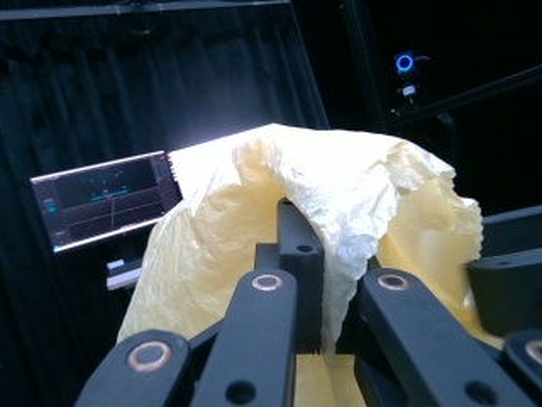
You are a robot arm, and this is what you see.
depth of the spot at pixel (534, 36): 3.4 feet.
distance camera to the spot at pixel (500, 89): 3.6 feet.
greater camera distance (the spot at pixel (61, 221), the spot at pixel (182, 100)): The spot at pixel (182, 100).
